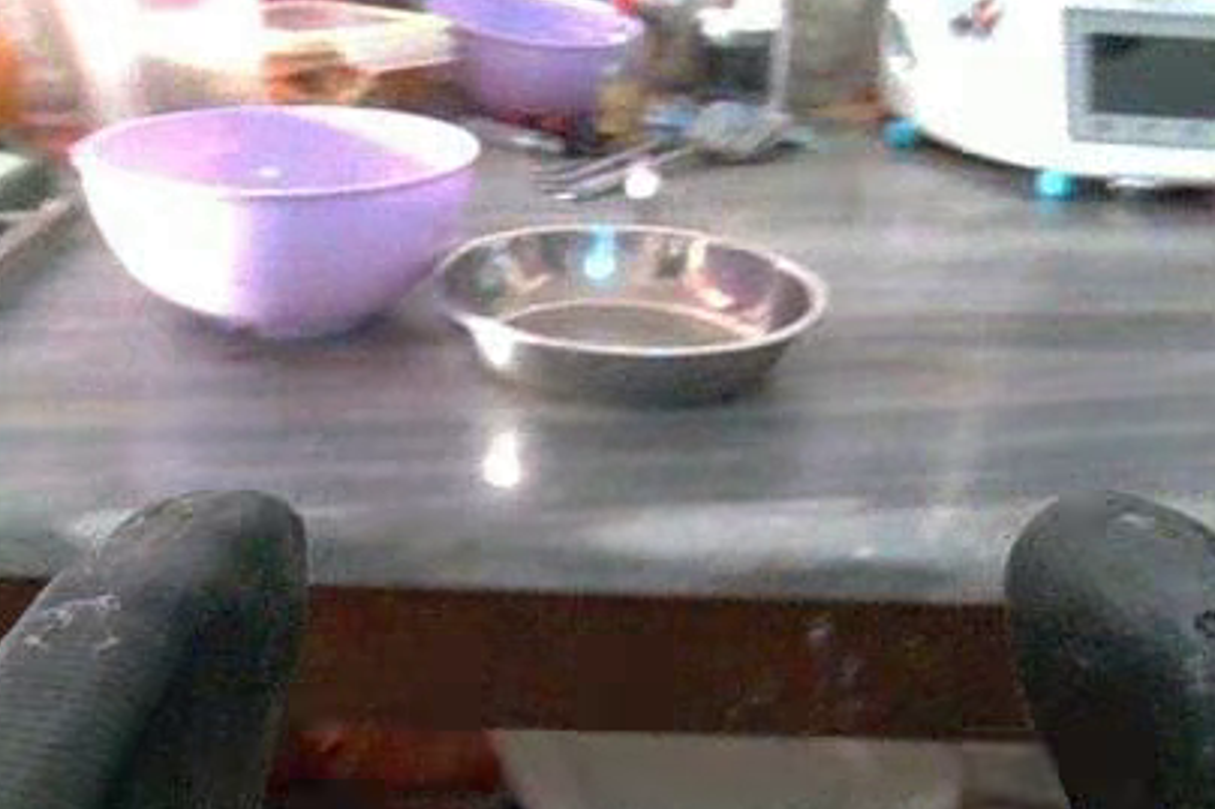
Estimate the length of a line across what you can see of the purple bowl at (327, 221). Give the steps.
Actual size ≈ 12.5 cm
Edges: (94, 221), (458, 221)
Apparent size = 458 - 94 = 364 px
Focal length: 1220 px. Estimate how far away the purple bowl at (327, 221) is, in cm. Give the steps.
Depth = focal length · actual size / apparent size = 1220 · 12.5 / 364 = 41.9 cm
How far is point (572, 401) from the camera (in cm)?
40.7
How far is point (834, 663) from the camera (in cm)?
35.4
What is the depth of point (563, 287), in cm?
46.6
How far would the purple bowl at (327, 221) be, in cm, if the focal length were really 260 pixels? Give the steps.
Depth = focal length · actual size / apparent size = 260 · 12.5 / 364 = 8.9 cm
